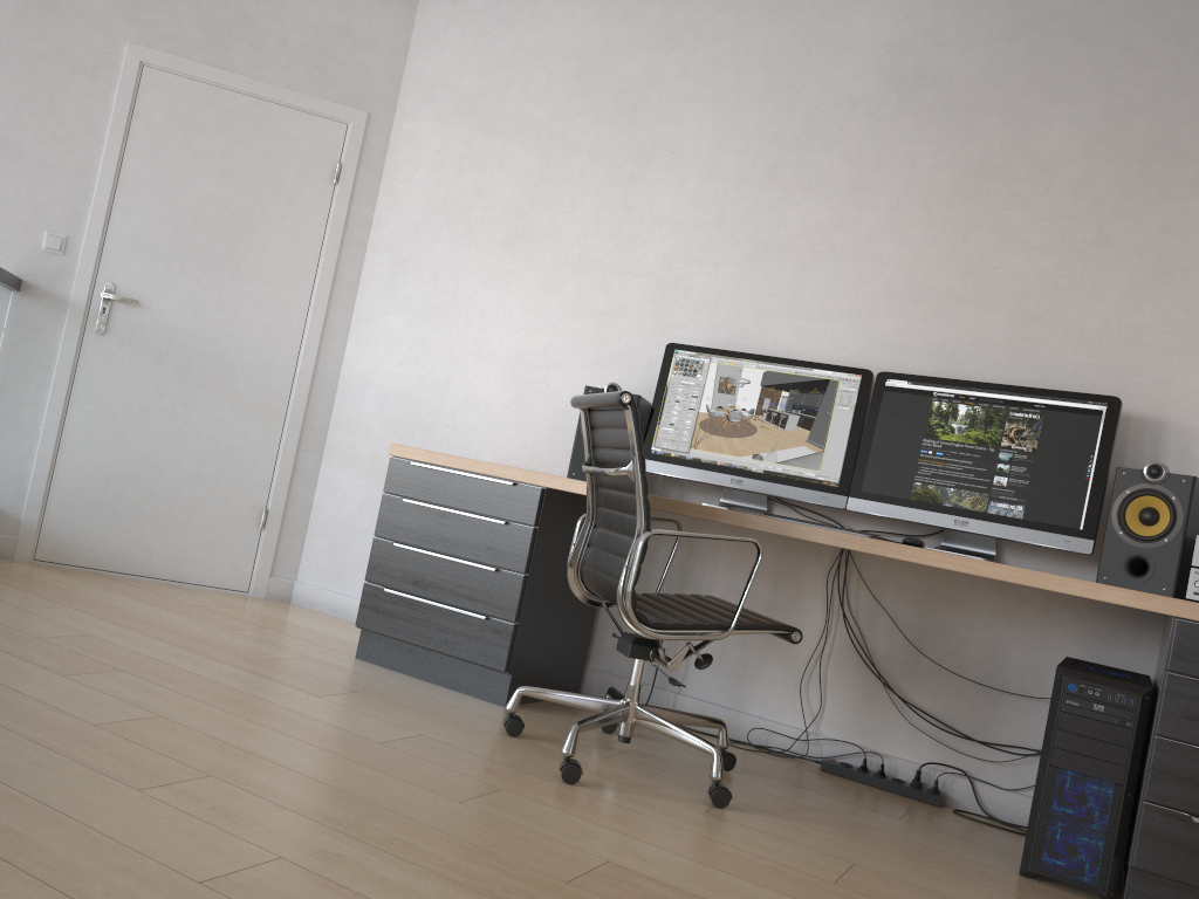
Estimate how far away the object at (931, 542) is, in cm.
291.1
